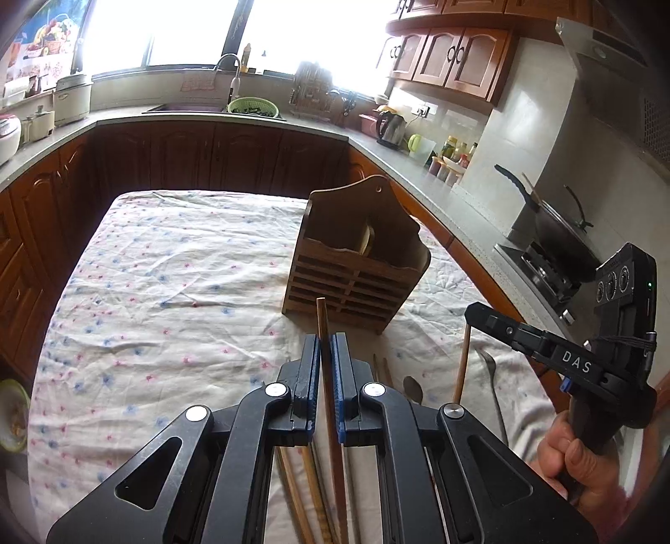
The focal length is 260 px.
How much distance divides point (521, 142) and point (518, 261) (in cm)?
49.7

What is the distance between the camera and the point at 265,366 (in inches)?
10.29

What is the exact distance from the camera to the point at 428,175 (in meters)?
1.088

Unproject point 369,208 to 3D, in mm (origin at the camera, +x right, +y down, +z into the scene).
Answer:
(55, -79, 297)

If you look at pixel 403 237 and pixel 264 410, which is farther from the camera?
pixel 403 237

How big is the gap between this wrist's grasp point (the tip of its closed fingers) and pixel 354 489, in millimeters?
179

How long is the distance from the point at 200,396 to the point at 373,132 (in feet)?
5.536

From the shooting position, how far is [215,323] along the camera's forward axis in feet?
0.929

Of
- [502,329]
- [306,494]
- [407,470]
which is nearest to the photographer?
[407,470]

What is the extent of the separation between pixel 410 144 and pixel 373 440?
55.60 inches

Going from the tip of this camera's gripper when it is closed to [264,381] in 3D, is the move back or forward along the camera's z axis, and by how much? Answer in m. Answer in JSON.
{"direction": "forward", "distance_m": 0.119}

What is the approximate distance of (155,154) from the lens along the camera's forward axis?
103.0 centimetres

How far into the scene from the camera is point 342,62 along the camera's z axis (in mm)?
1502

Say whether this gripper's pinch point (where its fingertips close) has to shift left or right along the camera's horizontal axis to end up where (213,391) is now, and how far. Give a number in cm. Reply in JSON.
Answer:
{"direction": "left", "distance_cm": 10.7}

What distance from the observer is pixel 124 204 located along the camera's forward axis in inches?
15.77

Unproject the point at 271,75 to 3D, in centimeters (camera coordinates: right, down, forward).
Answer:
(-34.3, -135.8, 135.4)

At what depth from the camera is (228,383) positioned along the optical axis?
0.234 metres

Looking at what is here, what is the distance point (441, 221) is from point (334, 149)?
84.1 centimetres

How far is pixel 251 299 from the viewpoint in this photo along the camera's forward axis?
12.90 inches

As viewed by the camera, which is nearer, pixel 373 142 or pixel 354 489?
pixel 354 489

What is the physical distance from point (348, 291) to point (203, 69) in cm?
180.7

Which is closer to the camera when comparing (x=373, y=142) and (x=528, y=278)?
(x=528, y=278)

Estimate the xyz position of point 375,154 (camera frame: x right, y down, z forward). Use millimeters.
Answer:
(241, -543, 1064)

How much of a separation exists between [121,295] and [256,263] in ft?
0.680

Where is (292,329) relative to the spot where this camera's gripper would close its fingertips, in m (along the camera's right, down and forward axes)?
(-0.037, 0.033, 0.180)

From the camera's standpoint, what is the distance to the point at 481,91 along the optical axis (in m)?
0.716

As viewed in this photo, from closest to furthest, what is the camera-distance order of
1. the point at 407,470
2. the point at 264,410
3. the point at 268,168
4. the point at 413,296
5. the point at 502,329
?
the point at 407,470 < the point at 264,410 < the point at 502,329 < the point at 413,296 < the point at 268,168
